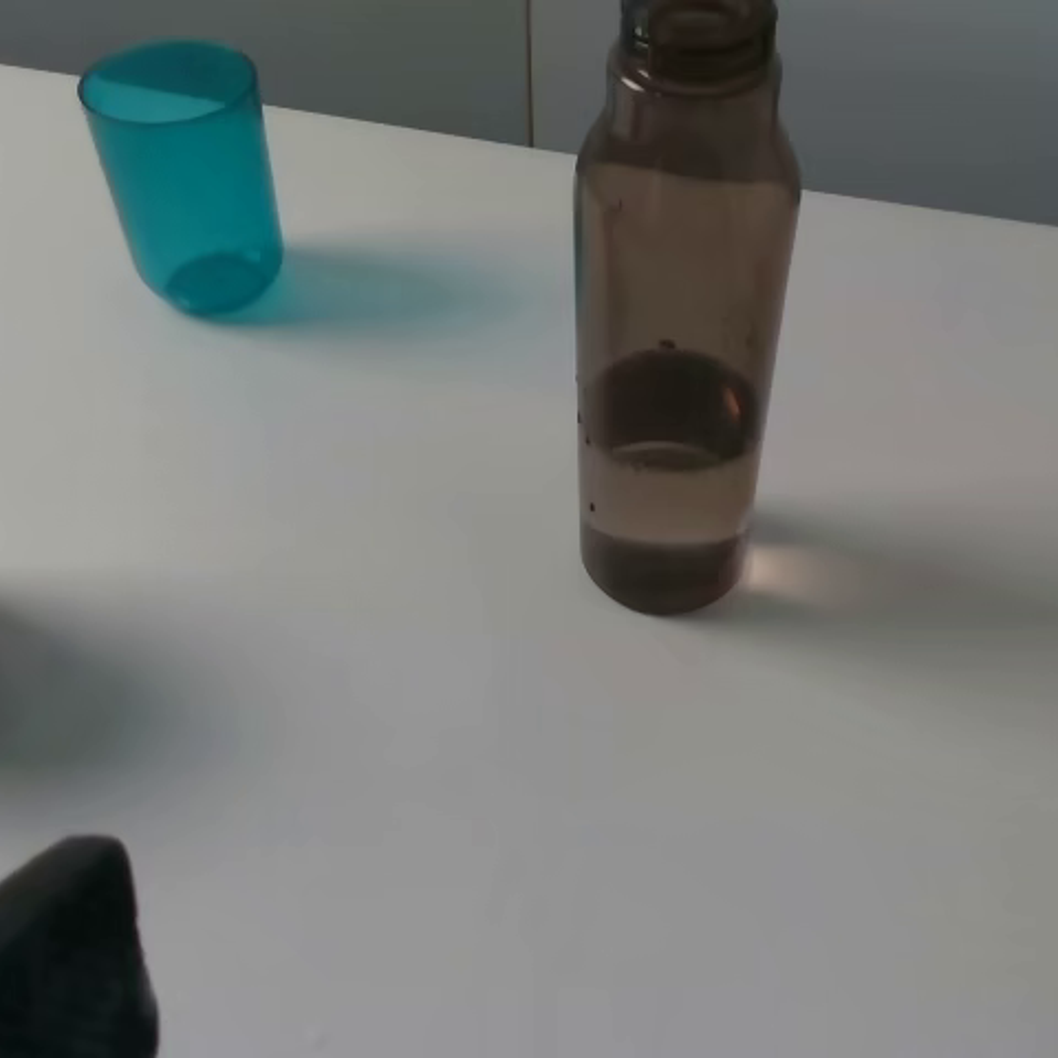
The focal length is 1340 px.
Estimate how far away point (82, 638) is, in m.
0.46
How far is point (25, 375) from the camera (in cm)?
54.8
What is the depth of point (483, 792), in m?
0.42
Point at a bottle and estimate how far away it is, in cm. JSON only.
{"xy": [688, 170], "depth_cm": 34.2}
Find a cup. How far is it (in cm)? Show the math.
Position in the image: (168, 104)
Opposite edges: (115, 200), (268, 152)
Size in pixels = sqrt((268 - 115)**2 + (200 - 152)**2) = 160 px
Physical size ~ 6.4 cm
Distance = focal length * physical size / size in pixels = 1340 * 6.4 / 160 = 53.6 cm
